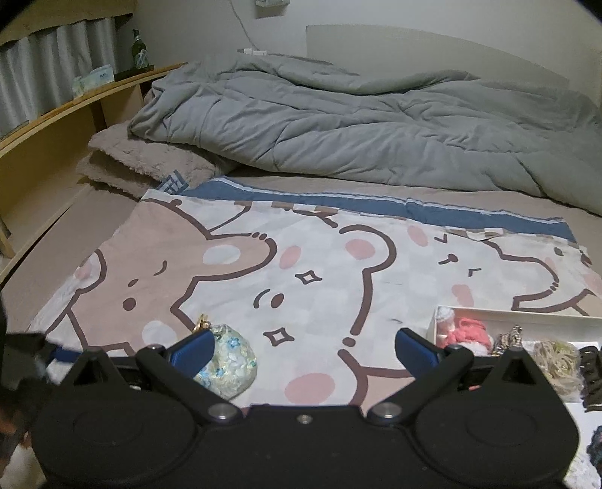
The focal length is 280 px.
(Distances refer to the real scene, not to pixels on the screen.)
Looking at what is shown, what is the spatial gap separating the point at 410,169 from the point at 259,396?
0.57m

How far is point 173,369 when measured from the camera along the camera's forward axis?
0.235ft

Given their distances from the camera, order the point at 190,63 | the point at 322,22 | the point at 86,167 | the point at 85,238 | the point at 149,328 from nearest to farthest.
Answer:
1. the point at 149,328
2. the point at 85,238
3. the point at 86,167
4. the point at 190,63
5. the point at 322,22

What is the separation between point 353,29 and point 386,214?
864 millimetres

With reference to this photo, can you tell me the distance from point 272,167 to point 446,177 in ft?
1.38

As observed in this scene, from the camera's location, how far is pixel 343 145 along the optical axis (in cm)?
60.9

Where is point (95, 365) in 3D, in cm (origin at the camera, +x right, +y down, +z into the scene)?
(-6.8, 3.4, 6.6)

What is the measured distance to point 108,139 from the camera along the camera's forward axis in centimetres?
57.8

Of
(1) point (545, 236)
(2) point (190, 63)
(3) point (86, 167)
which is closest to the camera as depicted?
(1) point (545, 236)

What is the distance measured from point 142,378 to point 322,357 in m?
0.24

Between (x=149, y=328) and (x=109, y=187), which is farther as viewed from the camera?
(x=109, y=187)

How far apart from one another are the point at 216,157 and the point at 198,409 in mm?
724

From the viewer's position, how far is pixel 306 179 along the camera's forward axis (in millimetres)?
649

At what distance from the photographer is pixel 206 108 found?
589 millimetres

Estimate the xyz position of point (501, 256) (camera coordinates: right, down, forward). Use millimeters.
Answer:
(324, -7, 386)

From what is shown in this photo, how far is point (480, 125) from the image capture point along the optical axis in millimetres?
566

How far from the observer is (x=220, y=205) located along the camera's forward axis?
523mm

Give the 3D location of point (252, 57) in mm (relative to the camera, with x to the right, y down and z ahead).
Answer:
(-182, -679, 741)

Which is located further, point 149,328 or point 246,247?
point 246,247

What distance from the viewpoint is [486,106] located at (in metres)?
0.66

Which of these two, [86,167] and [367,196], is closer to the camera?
[367,196]

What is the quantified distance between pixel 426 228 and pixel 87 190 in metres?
0.94

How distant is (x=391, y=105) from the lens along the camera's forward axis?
0.73 m
